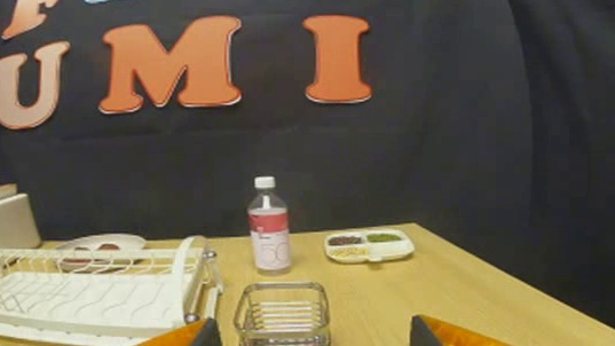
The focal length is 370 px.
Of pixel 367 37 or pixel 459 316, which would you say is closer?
pixel 459 316

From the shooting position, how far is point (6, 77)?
31.28 inches

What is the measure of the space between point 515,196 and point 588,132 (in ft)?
0.907

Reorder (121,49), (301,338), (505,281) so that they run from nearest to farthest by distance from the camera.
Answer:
1. (301,338)
2. (505,281)
3. (121,49)

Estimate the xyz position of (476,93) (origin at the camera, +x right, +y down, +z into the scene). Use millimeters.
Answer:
(423, -234, 856)

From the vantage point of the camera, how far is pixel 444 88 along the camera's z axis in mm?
871

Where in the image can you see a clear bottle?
[269, 227]

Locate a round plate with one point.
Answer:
(95, 243)

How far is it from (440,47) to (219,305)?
2.756 feet

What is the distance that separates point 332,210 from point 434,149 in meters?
0.306

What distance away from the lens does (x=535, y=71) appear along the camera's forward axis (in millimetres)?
819

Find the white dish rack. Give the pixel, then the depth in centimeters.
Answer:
(65,292), 46.5 centimeters

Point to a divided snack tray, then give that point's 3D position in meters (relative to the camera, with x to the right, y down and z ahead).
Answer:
[369, 244], at (0.116, 0.152, 0.680)

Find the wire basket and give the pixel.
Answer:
[282, 331]

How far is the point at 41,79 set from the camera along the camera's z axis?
31.76 inches

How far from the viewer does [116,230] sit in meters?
0.854

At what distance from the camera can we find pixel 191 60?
2.751 feet

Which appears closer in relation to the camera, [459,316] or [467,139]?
[459,316]

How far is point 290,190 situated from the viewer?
0.879 m

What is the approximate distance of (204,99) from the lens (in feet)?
2.781

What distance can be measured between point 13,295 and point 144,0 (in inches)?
32.81

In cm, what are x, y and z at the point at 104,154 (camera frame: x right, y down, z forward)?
(-50.2, -6.1, 83.7)
